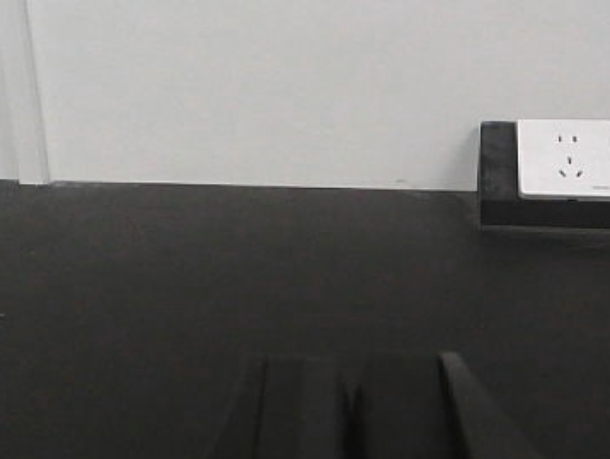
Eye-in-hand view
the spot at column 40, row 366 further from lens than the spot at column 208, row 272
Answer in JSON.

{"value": false}

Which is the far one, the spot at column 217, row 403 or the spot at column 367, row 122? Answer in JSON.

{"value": "spot at column 367, row 122"}

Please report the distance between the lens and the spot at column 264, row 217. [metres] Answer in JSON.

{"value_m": 0.699}

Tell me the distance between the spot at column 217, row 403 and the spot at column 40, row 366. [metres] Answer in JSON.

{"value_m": 0.114}

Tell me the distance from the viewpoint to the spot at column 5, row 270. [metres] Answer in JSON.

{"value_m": 0.621}

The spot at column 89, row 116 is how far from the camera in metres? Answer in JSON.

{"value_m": 0.810}

